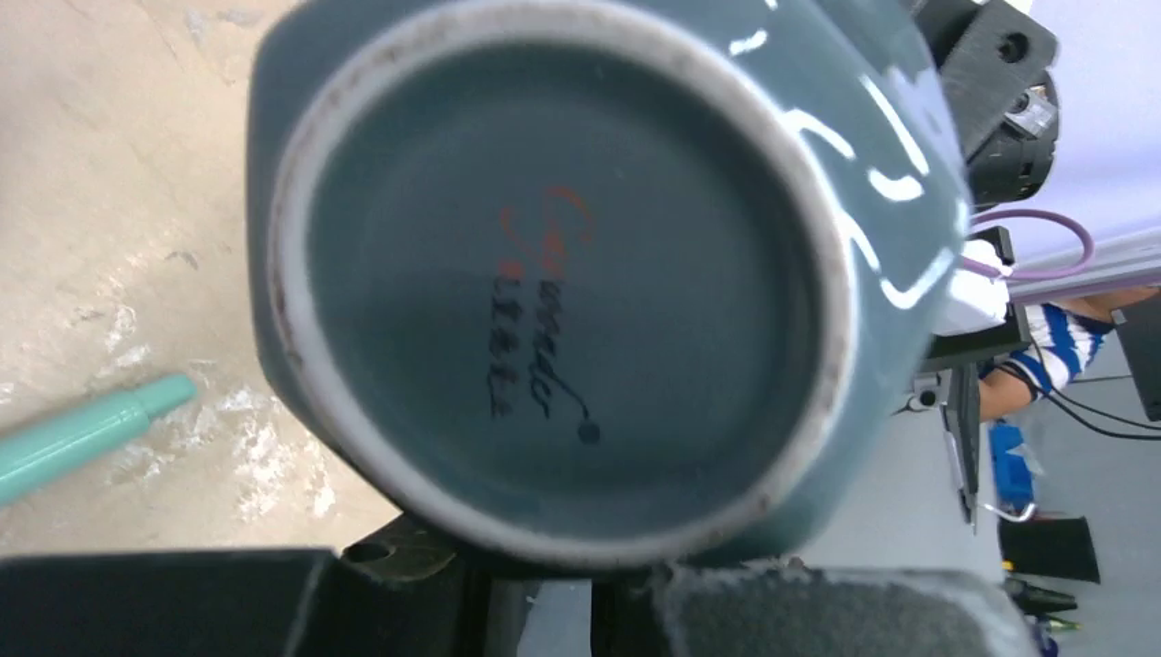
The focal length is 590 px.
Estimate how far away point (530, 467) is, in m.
0.07
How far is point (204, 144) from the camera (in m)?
0.45
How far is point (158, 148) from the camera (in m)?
0.42
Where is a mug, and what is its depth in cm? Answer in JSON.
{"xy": [607, 211], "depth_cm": 5.7}
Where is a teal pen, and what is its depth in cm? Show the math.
Location: (54, 445)
Endpoints: (78, 407), (101, 453)
Apparent size = √((101 - 78)² + (453 - 407)²) = 51 px
True size ≈ 3.0 cm
Distance from the camera = focal length · true size / apparent size = 590 · 3.0 / 51 = 34.7 cm
